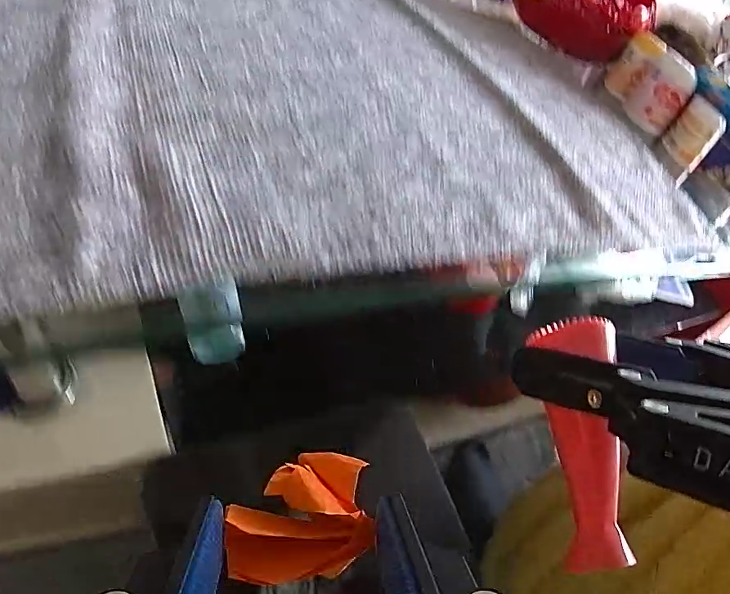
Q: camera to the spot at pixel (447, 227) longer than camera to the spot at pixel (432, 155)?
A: No
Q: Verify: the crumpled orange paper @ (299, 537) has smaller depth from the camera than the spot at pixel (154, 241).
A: Yes
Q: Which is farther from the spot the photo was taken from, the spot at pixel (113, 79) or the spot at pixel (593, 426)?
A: The spot at pixel (113, 79)
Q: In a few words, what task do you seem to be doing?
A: Picking up or moving folded orange paper
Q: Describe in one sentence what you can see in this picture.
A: A gripper holds a piece of folded orange paper near a table covered with a grey cloth, while a black arm-like tool at the right holds a red object and assorted colourful items sit at the table's far corner.
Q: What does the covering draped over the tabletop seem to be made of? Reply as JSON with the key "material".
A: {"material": "woven fabric"}
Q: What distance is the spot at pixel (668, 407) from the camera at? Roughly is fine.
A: 11 centimeters
